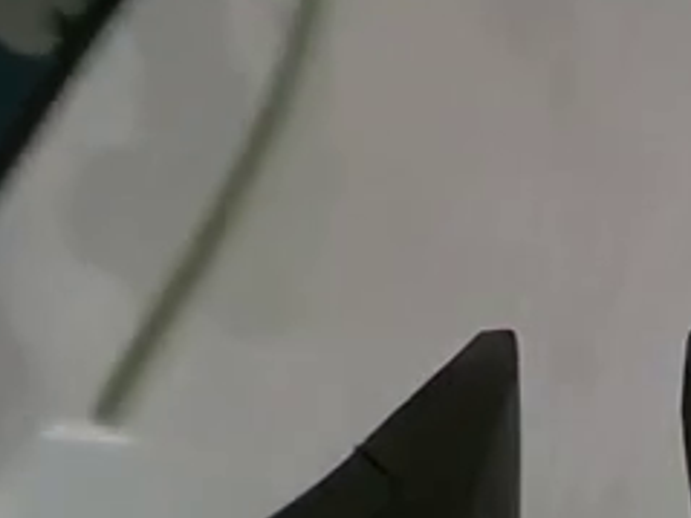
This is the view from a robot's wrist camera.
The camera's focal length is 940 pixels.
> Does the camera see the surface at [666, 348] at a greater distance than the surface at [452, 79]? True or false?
false
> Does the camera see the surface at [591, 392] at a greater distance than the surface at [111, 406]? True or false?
false
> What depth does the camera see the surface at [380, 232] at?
It's about 24 centimeters away.
